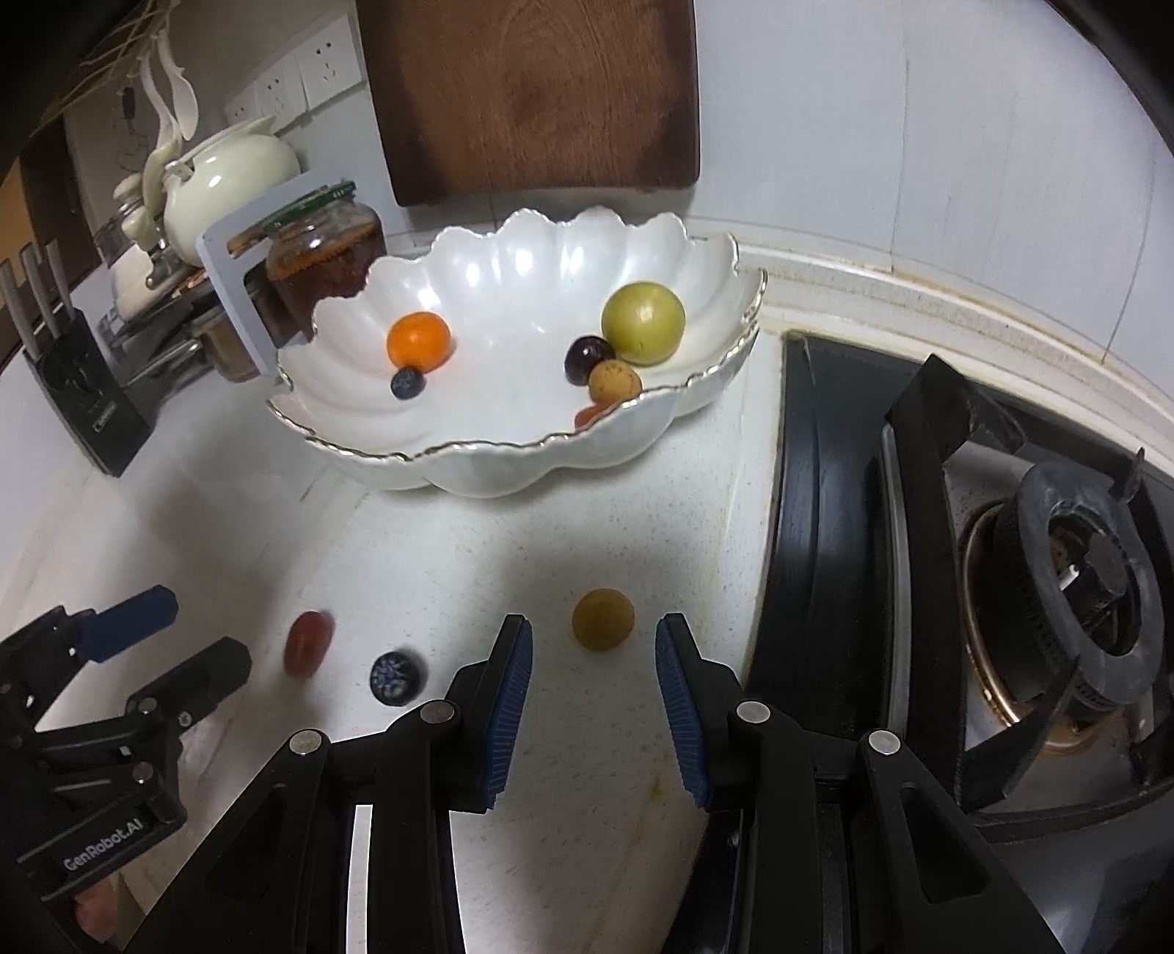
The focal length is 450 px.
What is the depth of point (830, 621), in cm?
15.5
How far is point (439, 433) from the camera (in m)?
0.240
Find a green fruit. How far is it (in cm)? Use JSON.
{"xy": [643, 321], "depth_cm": 22.7}
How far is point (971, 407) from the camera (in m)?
0.147
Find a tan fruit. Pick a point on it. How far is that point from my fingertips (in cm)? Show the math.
Where the fingertips would meet: pixel (596, 629), depth ≈ 12.9 cm
Tan fruit: pixel (604, 617), depth ≈ 15.5 cm
Forward = object depth − fingertip depth = 15.5 − 12.9 = 2.6 cm
Right of the fingertips ≈ 0.3 cm
Down from the fingertips ≈ 0.3 cm
Straight-line distance = √(forward² + right² + down²) = √(2.6² + 0.3² + 0.3²) = 2.6 cm
